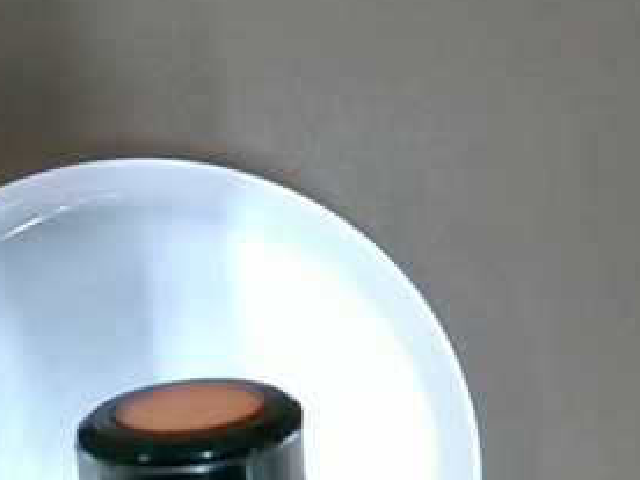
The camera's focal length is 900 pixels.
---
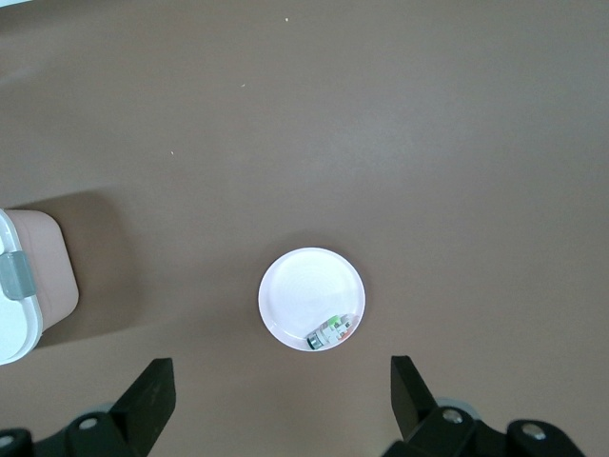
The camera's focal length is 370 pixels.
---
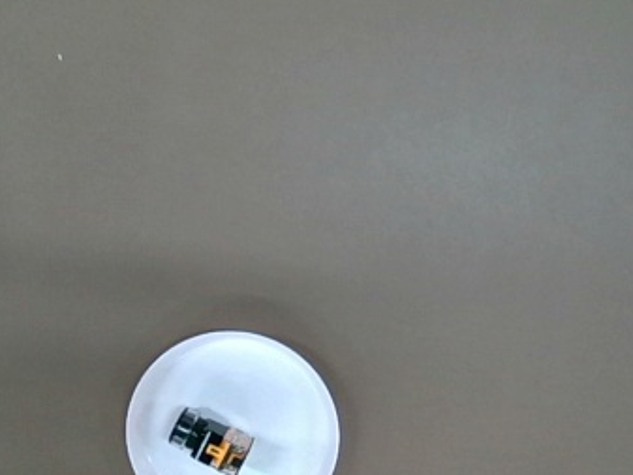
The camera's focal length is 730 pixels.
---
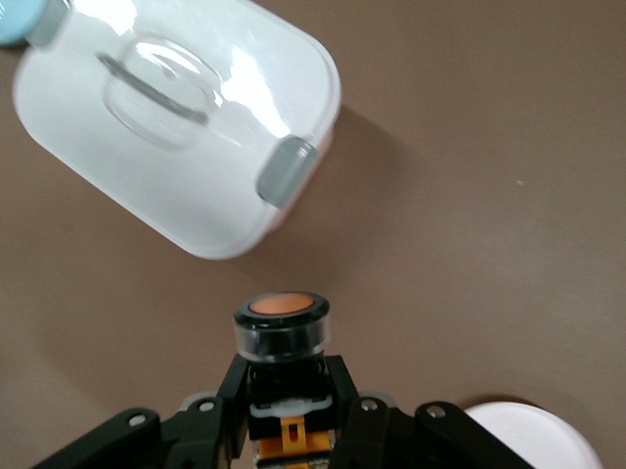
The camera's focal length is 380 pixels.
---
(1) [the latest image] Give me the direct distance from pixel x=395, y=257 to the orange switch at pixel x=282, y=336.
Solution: 37 cm
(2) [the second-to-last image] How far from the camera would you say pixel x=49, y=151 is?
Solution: 62 cm
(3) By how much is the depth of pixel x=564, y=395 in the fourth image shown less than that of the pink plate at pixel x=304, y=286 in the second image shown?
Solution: 20 cm
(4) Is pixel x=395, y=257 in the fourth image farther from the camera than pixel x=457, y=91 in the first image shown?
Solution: yep
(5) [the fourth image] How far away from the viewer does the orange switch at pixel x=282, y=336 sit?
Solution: 12 cm
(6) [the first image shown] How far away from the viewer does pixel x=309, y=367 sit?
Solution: 25 cm
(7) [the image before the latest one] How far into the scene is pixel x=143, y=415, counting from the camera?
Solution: 62 cm
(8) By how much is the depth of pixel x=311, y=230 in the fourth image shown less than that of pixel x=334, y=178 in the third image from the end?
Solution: 13 cm
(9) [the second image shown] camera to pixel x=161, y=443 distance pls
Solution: 69 cm
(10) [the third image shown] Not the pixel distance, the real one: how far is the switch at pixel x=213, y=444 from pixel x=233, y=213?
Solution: 19 cm
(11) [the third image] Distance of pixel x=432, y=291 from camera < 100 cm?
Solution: yep
